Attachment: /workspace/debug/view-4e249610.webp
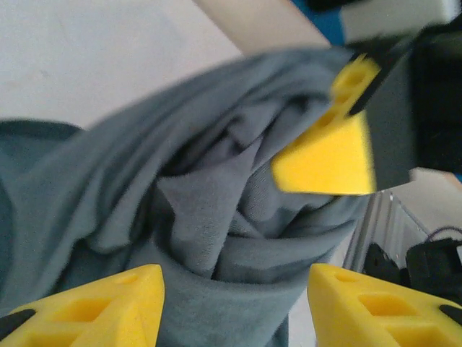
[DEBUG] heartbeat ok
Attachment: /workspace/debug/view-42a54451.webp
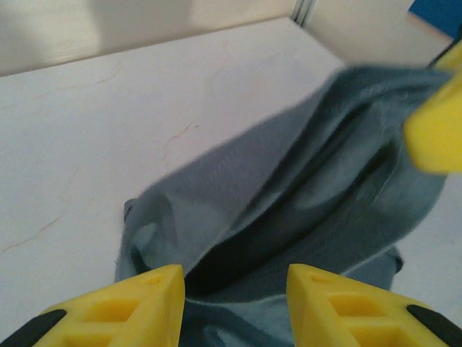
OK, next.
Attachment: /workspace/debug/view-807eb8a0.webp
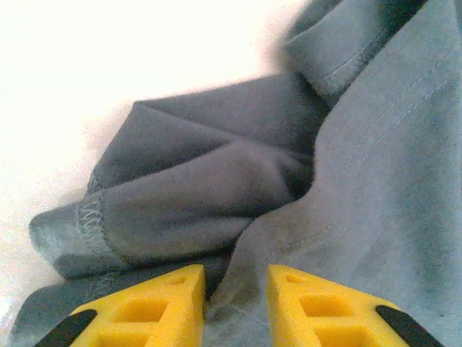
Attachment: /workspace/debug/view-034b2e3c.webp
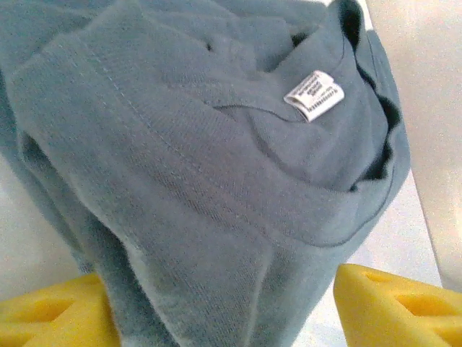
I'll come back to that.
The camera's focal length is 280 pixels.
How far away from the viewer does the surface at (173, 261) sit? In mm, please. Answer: 73 millimeters.
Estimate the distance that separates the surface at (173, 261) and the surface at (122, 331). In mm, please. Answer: 30 millimeters.
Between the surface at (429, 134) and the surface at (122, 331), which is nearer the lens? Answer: The surface at (122, 331).
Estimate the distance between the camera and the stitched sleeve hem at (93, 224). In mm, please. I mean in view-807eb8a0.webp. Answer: 81 millimeters.
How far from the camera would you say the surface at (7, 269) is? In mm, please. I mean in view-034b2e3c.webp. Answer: 88 millimeters.
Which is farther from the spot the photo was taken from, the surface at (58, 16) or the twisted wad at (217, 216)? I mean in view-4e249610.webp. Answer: The surface at (58, 16).
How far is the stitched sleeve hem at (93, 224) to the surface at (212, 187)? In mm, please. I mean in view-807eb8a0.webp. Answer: 36 millimeters.
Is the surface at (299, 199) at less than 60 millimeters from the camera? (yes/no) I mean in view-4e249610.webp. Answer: No.
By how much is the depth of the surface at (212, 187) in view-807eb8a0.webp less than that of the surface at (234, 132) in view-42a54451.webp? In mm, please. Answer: 378 millimeters.
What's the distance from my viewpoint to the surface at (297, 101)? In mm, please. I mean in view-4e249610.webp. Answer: 115 millimeters.
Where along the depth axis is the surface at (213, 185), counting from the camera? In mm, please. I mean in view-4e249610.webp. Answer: 110 millimeters.
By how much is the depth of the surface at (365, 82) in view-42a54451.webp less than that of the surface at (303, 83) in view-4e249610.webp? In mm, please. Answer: 26 millimeters.
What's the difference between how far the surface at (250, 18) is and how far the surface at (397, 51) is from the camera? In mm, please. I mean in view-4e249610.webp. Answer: 532 millimeters.
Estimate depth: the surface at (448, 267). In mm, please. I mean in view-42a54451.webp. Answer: 396 millimeters.
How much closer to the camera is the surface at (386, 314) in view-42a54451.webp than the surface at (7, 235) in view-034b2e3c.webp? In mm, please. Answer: 27 millimeters.
